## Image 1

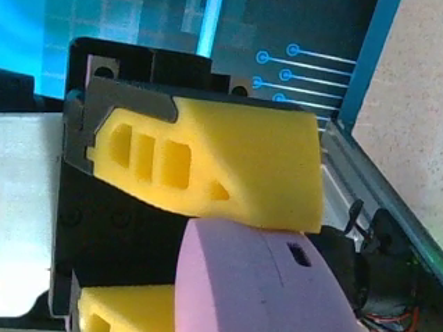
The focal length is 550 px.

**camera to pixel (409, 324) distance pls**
52.0 cm

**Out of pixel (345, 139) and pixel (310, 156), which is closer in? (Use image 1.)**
Pixel (310, 156)

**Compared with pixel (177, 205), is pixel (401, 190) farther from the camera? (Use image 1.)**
Yes

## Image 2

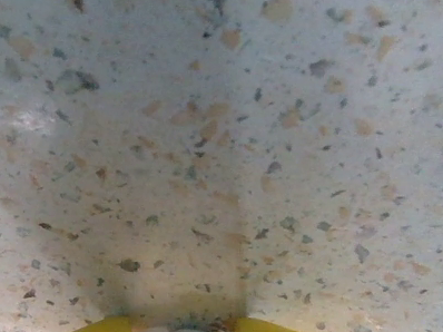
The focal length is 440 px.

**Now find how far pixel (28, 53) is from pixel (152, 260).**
4.2 cm

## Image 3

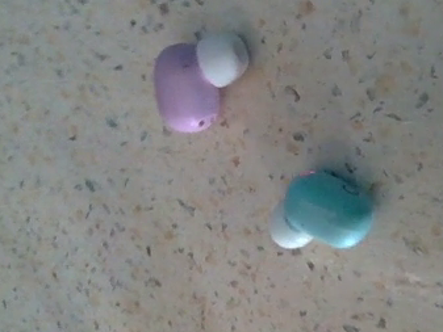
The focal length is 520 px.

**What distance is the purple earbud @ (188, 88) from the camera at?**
12.6 cm

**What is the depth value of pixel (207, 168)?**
14.7 cm

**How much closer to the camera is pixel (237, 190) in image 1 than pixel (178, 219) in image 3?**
5.4 cm

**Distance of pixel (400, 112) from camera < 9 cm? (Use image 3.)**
No

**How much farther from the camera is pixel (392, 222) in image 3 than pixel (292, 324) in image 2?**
2.7 cm

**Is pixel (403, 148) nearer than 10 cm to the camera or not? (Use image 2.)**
Yes

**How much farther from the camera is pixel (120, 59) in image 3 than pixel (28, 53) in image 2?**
9.6 cm

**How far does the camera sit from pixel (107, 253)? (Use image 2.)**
7.8 cm

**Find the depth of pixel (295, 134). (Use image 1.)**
11.6 cm

